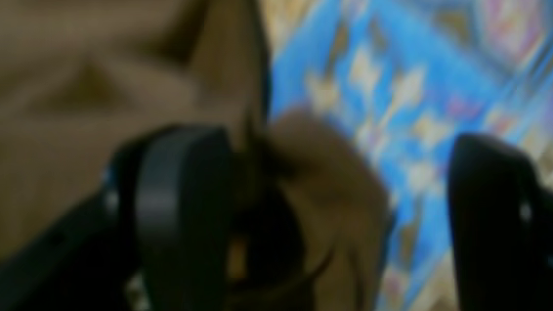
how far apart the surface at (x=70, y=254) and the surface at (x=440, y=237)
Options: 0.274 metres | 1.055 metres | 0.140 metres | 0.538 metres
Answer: 0.140 metres
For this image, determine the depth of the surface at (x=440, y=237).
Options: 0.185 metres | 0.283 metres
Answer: 0.185 metres
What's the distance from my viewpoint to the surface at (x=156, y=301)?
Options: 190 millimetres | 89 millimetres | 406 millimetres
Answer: 89 millimetres
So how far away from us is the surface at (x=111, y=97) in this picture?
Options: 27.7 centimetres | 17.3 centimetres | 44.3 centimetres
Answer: 17.3 centimetres
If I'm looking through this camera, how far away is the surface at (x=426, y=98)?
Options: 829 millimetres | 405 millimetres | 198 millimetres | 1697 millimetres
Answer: 198 millimetres
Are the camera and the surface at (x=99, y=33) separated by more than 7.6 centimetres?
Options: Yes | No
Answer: Yes
